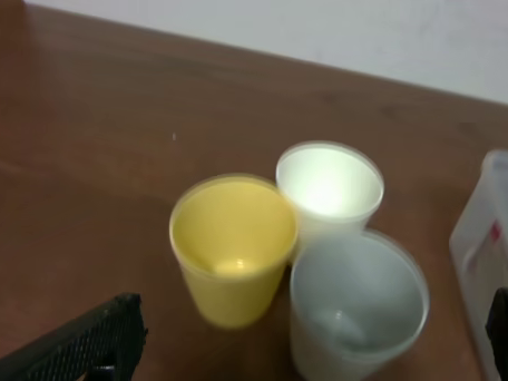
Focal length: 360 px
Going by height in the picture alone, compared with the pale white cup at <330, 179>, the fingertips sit lower.
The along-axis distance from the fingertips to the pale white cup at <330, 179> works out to 7.8in.
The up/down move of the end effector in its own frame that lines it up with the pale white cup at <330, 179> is 2.3in down.
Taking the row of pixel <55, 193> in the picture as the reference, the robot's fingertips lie below it.
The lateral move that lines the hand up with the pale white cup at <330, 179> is 0.7in to the right.
